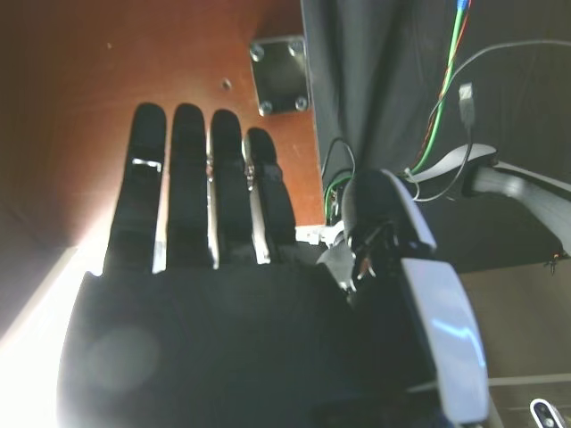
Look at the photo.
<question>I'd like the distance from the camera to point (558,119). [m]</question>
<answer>0.733 m</answer>
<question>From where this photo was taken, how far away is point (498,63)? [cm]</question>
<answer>65.2 cm</answer>
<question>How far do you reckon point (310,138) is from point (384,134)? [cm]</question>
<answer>61.5 cm</answer>
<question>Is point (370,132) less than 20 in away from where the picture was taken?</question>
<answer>nope</answer>
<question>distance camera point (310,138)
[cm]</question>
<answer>20.7 cm</answer>
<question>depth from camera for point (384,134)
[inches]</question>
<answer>29.3 in</answer>
